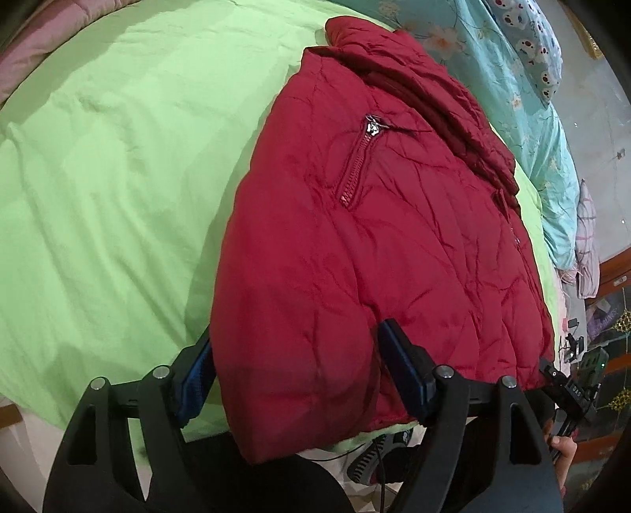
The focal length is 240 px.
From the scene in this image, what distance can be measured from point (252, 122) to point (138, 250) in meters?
0.125

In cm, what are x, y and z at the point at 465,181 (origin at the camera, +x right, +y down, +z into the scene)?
(21.1, -10.1, 25.8)

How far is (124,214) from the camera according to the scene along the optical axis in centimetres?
10.8

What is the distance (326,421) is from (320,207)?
0.095m

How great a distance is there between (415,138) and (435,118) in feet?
0.308

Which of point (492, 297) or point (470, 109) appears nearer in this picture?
point (492, 297)

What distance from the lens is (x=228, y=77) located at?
171 millimetres

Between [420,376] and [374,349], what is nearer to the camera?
[420,376]

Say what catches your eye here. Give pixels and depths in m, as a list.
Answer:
- red jacket (355, 252): 0.117 m
- green bed (111, 189): 0.107 m

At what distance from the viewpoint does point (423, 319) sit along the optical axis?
4.89 inches

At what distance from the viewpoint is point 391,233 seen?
0.133 metres

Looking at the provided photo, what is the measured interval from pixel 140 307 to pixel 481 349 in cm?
27.2

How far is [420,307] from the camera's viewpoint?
12.5 cm

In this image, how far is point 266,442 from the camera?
0.234ft

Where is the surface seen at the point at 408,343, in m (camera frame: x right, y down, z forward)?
(0.043, 0.035, 0.089)

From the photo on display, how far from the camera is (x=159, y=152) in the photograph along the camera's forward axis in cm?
12.6

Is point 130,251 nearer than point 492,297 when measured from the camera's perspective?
Yes

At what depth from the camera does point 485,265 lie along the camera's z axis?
213 mm
